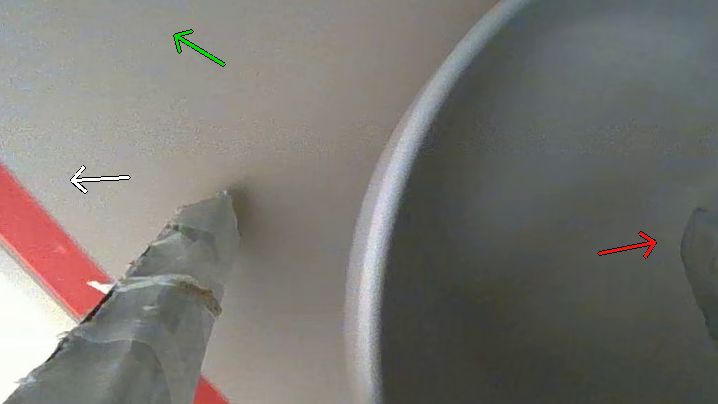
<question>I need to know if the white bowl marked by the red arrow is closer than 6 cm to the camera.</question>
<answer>nope</answer>
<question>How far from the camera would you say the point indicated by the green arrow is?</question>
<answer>About 12.4 cm from the camera.</answer>
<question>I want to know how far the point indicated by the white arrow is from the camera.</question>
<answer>The camera is 12.2 cm from the point indicated by the white arrow.</answer>
